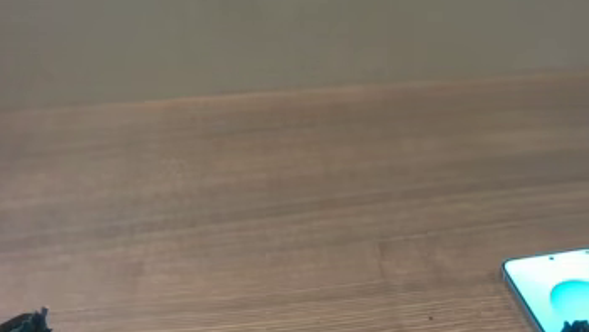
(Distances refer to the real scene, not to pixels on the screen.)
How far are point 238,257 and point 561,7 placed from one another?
0.466 m

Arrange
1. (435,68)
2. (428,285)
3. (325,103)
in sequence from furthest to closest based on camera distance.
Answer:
(435,68) > (325,103) > (428,285)

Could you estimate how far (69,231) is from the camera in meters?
0.416

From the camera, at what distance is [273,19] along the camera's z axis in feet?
1.910

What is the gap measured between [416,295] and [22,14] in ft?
1.582

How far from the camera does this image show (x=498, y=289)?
0.336 metres

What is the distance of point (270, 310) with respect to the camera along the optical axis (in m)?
0.334

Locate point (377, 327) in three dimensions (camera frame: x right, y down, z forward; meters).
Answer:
(0.049, 0.094, 0.316)

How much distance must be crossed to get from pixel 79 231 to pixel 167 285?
0.326ft

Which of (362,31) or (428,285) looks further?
(362,31)

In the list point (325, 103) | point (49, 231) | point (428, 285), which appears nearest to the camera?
point (428, 285)

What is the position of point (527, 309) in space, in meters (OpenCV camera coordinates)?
(0.138, 0.085, 0.316)

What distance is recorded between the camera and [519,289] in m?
0.325

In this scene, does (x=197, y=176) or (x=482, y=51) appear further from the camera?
(x=482, y=51)

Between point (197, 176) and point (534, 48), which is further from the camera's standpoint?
point (534, 48)

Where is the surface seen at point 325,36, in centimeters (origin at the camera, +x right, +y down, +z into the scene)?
(3.5, -14.2, 59.5)

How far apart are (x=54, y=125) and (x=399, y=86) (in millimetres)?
371

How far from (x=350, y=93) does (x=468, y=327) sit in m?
0.340

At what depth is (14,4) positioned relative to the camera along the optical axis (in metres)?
0.560

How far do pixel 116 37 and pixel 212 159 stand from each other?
0.635 feet

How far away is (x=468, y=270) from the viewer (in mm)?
351

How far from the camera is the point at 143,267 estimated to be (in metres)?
0.376

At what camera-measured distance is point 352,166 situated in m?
0.473
